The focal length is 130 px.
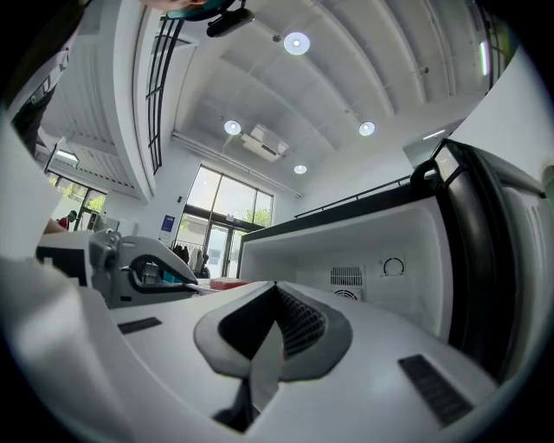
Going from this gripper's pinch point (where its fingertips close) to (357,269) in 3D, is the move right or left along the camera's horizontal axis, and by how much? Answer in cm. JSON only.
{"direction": "right", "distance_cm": 21.0}

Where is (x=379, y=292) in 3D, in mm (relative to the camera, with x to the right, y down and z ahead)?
(233, 167, 232)

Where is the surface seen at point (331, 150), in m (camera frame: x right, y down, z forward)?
(2.149, -2.734, 4.607)

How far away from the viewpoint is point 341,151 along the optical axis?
4.518 metres

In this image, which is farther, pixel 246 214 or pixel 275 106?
pixel 246 214

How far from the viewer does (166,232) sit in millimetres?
3000

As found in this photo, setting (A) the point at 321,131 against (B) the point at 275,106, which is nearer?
(B) the point at 275,106

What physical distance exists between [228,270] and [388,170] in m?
5.955

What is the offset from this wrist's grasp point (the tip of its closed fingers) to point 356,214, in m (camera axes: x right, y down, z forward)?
(0.096, -0.059, 0.029)

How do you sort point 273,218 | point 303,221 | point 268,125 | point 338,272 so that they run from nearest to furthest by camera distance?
point 303,221 → point 338,272 → point 268,125 → point 273,218

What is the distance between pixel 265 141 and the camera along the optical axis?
3.781 metres

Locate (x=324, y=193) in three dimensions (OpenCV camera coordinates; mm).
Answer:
(1814, -1008, 4879)

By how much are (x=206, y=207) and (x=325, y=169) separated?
15.469 feet

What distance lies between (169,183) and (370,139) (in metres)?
6.796

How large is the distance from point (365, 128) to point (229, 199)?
16.311 ft

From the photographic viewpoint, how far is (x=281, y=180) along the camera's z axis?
5438mm

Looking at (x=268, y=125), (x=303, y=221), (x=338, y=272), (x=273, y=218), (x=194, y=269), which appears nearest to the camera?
(x=303, y=221)

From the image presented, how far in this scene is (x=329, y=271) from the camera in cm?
34.8

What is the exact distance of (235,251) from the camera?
4.280 m

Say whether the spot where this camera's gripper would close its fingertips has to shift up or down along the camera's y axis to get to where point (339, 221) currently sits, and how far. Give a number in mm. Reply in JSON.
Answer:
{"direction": "up", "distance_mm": 50}

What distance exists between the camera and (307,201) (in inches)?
214.06

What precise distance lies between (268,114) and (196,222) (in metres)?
4.125

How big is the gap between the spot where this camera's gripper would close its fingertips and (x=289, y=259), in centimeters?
33.5

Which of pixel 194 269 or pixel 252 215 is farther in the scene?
pixel 252 215

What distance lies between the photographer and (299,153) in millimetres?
4884

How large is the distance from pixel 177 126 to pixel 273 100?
316.0 centimetres

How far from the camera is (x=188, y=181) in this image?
3590mm
